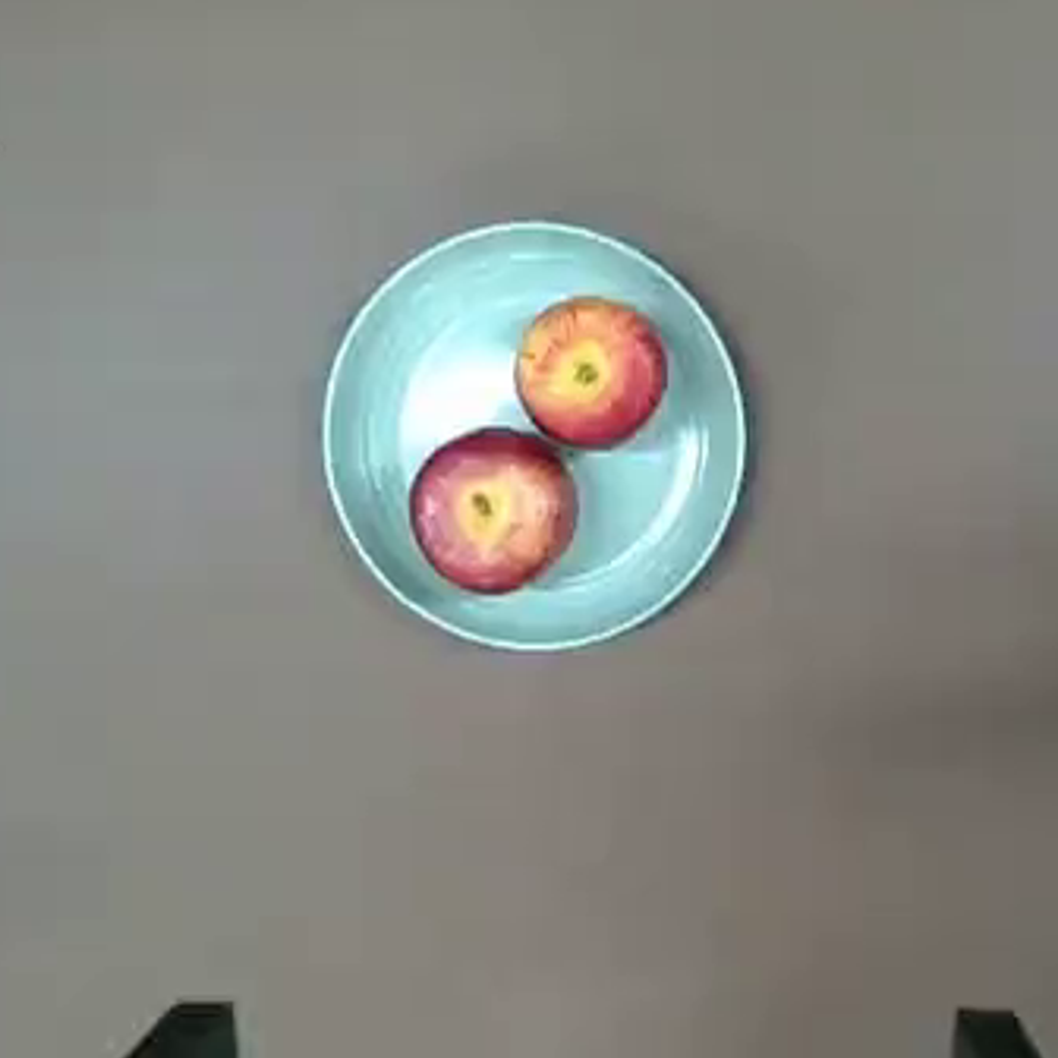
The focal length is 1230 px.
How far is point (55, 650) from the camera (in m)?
0.62
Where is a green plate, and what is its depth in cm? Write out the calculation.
Position in the image: (426, 354)
Opposite edges: (440, 248), (630, 628)
Apparent size = √((630 - 440)² + (628 - 248)²) = 425 px
Actual size ≈ 19.9 cm
Depth = focal length × actual size / apparent size = 1230 × 19.9 / 425 = 57.6 cm
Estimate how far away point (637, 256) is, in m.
0.56
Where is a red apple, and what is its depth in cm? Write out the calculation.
Position in the image: (489, 495)
Opposite edges: (494, 429), (494, 593)
Apparent size = 593 - 429 = 164 px
Actual size ≈ 7.3 cm
Depth = focal length × actual size / apparent size = 1230 × 7.3 / 164 = 54.8 cm
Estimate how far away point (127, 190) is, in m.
0.59
